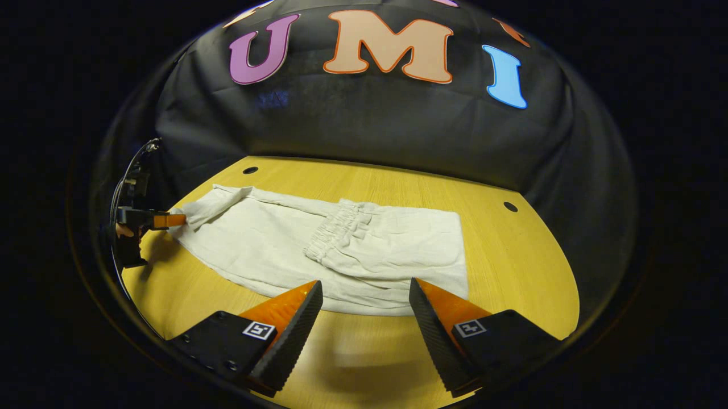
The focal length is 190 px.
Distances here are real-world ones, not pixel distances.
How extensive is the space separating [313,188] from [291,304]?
415 millimetres

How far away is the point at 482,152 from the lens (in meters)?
0.493

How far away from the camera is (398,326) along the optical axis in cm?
18.8

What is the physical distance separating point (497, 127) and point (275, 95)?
28.94 inches

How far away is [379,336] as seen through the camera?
0.177 metres

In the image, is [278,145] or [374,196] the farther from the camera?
[278,145]

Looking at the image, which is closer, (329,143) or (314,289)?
(314,289)

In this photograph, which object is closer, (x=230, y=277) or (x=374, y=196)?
(x=230, y=277)

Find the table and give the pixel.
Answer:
[529,272]

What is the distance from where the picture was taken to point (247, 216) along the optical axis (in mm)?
346

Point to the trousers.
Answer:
(318,250)

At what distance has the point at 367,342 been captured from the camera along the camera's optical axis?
168 mm

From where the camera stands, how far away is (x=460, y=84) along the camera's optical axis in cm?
36.6

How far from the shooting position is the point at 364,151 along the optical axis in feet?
1.875

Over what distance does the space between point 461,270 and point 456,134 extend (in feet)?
1.512

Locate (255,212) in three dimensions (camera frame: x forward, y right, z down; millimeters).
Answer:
(359, -246, 8)

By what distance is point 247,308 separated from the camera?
182mm

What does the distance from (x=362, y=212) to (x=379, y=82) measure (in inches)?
16.87

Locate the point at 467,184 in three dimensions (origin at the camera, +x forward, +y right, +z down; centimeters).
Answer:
(56.5, 36.2, -9.8)
